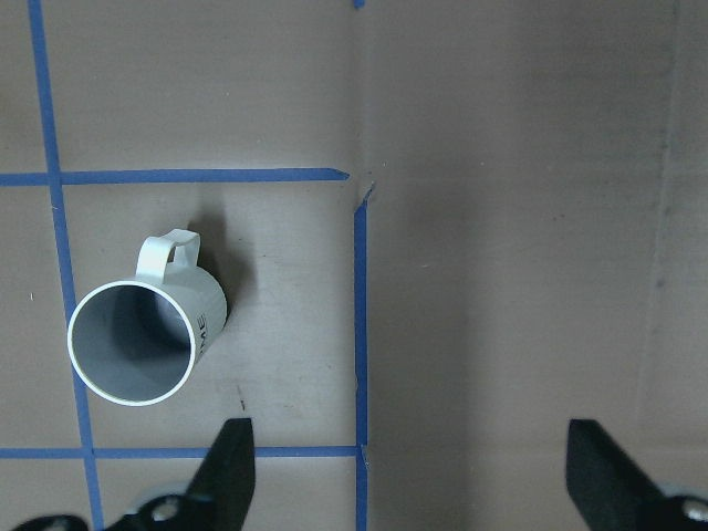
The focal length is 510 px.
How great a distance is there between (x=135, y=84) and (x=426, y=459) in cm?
38.8

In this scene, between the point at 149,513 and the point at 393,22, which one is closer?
the point at 149,513

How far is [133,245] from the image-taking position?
415mm

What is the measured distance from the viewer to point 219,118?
0.395 meters

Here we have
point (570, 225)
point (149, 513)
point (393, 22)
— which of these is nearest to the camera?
point (149, 513)

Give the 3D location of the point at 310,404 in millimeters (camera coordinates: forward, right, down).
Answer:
(438, -42, 120)

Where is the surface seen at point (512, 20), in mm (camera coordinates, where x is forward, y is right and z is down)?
(381, 115, -182)

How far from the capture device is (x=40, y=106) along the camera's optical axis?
0.393 m

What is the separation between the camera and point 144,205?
40.8 cm

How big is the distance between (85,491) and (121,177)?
282mm

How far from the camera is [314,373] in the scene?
0.433m

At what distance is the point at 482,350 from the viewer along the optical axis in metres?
0.429

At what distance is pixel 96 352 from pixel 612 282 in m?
0.400

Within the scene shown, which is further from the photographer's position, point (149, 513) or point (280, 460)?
point (280, 460)

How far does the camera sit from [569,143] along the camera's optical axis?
0.398 meters

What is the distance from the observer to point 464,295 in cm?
42.0

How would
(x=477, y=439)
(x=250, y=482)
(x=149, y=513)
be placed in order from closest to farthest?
1. (x=149, y=513)
2. (x=250, y=482)
3. (x=477, y=439)

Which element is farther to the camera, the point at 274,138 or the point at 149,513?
the point at 274,138

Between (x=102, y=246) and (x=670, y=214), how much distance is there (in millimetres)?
458

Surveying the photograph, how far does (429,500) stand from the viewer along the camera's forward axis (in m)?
0.455

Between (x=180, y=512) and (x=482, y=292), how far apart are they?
347mm

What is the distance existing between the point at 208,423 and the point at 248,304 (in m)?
0.113

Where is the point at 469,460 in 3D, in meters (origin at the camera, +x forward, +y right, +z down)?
(0.448, 0.097, 0.172)
